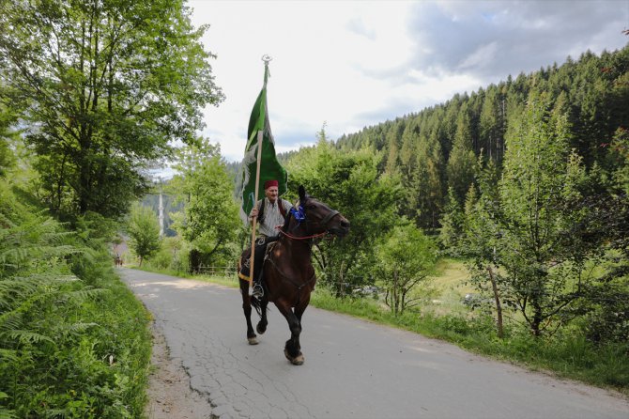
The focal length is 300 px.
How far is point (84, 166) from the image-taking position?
9805 mm

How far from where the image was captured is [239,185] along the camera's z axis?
592 centimetres

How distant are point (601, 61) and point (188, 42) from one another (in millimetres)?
106417

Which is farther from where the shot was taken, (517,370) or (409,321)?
(409,321)

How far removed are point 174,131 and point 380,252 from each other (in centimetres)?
1006

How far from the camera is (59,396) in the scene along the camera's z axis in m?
2.49

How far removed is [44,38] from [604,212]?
14.3m

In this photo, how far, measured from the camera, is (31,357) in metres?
2.57

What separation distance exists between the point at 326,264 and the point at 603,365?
10149 millimetres

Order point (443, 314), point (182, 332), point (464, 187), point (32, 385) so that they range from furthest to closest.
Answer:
point (464, 187) → point (443, 314) → point (182, 332) → point (32, 385)

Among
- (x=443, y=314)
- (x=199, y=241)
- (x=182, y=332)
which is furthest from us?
(x=199, y=241)

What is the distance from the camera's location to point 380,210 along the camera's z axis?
43.0ft

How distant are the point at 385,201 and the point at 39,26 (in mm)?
13170

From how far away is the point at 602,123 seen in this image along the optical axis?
2387 inches

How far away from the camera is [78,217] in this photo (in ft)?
29.2

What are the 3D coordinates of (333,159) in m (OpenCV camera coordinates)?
(0.86, -2.24, 13.20)

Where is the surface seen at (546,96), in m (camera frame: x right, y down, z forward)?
(5.56, -2.71, 7.08)

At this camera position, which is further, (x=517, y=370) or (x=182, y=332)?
(x=182, y=332)

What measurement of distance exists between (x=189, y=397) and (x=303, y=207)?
3.03 metres

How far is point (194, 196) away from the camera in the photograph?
80.9ft

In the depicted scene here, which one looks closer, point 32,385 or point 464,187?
point 32,385

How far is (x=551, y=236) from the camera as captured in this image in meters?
6.75

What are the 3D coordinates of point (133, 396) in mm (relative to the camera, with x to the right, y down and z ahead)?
(-2024, 2098, 3316)
